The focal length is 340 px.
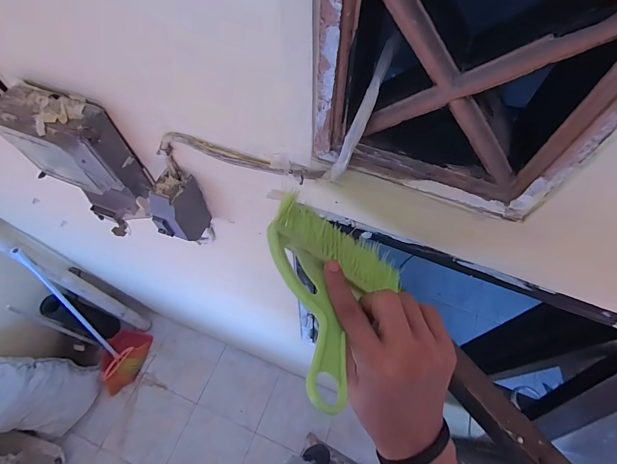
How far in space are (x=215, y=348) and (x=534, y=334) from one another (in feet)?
7.176

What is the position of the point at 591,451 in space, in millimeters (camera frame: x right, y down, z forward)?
(489, 377, 593)

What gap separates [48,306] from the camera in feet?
6.443

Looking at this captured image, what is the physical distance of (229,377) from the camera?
2.385 metres

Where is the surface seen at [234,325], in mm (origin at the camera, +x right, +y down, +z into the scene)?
(-528, 662, 2441)

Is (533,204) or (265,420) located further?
(265,420)

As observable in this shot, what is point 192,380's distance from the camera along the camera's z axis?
2.384 meters

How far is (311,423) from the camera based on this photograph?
2.142 metres

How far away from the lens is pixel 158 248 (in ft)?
7.235

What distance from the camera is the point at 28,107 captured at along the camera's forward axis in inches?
15.98

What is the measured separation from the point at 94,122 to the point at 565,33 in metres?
0.460

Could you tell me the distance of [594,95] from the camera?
206 millimetres

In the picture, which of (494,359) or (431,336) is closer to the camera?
(431,336)

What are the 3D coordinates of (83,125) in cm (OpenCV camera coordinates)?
(-26.6, -12.7, 39.7)

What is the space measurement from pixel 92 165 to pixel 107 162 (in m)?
0.019

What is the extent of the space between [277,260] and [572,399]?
20.84 inches

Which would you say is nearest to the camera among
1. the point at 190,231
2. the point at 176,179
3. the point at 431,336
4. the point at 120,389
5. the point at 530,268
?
the point at 431,336

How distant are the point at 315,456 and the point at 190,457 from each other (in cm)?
128.2

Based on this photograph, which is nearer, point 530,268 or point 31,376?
point 530,268

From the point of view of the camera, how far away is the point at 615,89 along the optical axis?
194 mm

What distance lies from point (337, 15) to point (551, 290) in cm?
37.3

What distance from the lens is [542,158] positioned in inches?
10.00

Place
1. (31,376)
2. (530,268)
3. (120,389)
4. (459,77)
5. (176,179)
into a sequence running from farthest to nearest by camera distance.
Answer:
(120,389), (31,376), (176,179), (530,268), (459,77)
